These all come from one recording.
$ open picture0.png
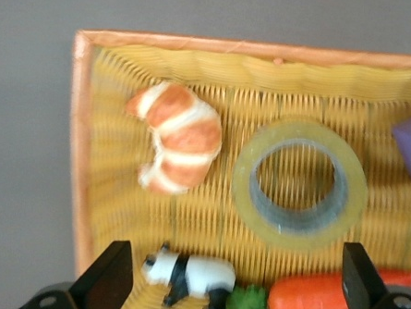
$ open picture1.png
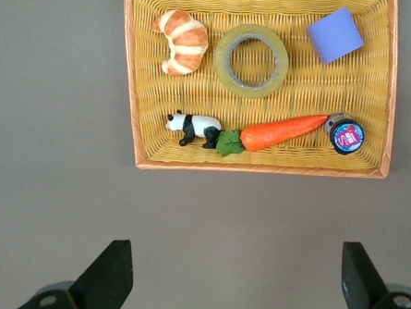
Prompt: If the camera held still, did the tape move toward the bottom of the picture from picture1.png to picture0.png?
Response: yes

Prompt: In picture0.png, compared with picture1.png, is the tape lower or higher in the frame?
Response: lower

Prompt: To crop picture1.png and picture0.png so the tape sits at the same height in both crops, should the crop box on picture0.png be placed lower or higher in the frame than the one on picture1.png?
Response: lower

